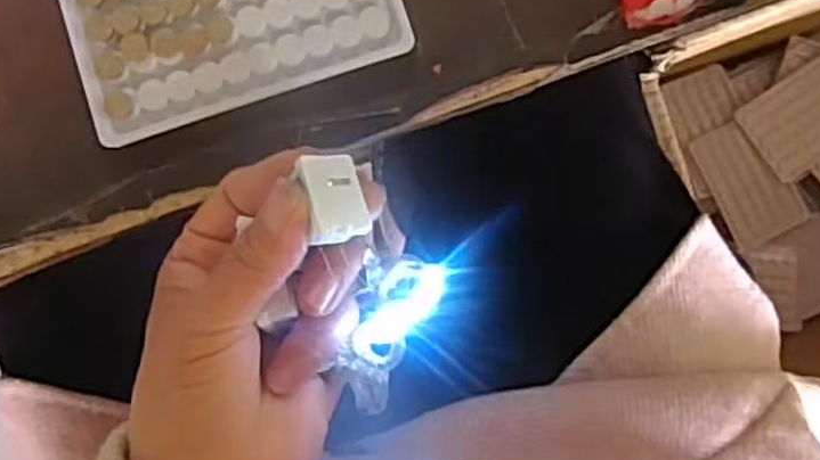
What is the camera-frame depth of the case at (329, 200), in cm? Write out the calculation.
Opposite edges: (325, 154), (344, 244)
Real span parallel to the image plane ≈ 2.9 cm
Span in pixels = √((344 - 325)² + (244 - 154)²) = 92 px
Focal length ≈ 850 px
Distance = focal length · real span / span in pixels = 850 · 2.9 / 92 = 26.8 cm
